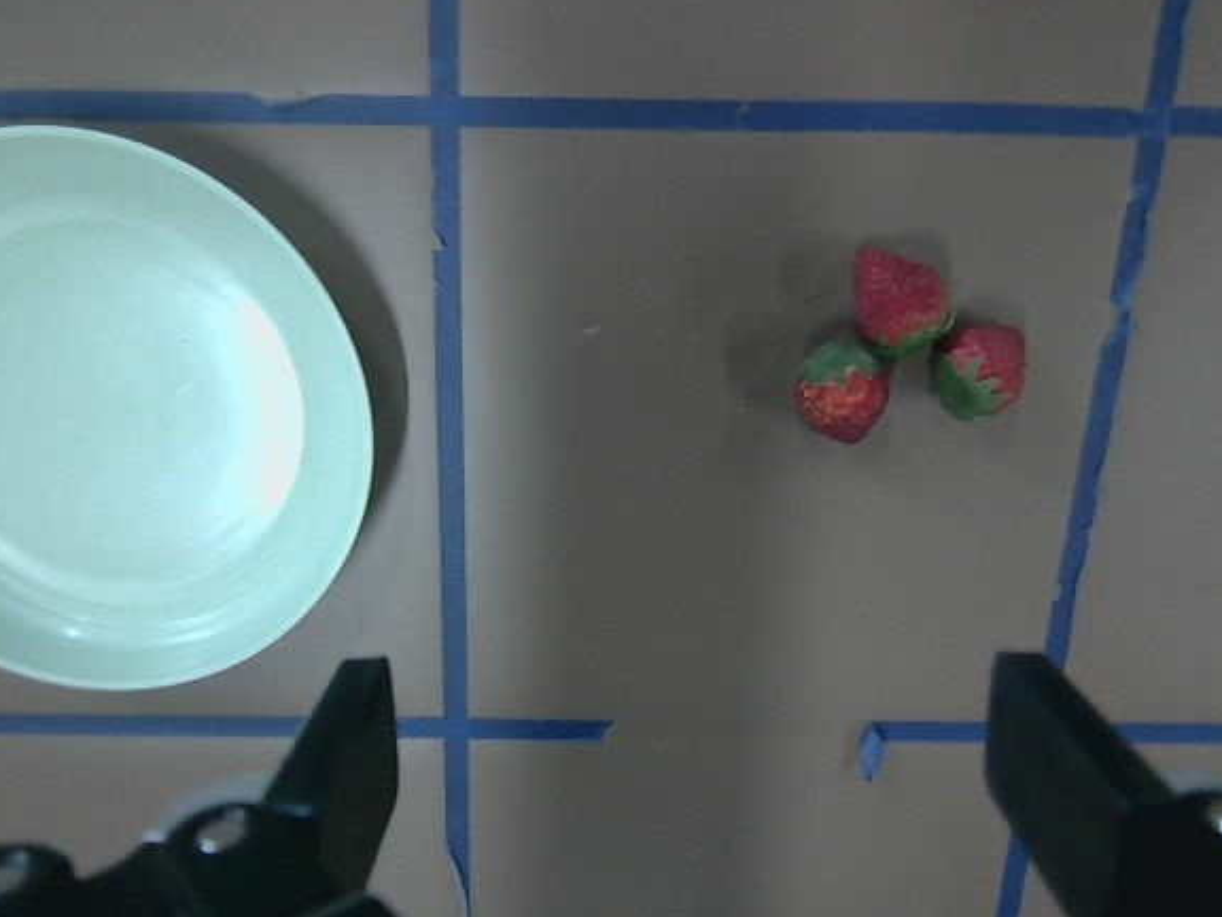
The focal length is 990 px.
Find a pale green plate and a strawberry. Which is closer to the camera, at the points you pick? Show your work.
Pale green plate: at (149, 427), depth ≈ 35.9 cm
Strawberry: at (904, 315), depth ≈ 32.4 cm
Depths: 32.4 < 35.9
Answer: strawberry
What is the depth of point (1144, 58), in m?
0.327
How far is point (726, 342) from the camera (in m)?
0.356
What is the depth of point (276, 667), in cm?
39.5
